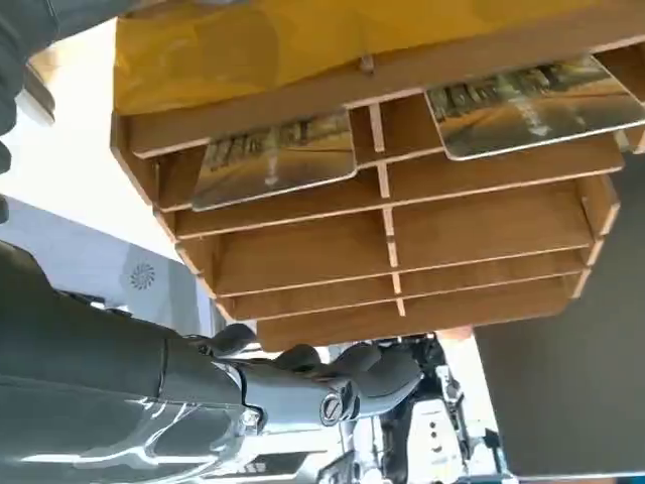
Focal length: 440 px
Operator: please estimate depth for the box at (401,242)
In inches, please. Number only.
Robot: 9.0
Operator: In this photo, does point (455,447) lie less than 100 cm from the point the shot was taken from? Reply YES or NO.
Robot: NO
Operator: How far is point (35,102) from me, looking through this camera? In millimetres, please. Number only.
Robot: 198
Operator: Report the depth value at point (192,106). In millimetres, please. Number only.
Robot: 168
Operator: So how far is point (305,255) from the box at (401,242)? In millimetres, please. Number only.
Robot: 51
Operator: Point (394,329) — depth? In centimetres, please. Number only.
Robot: 26.7
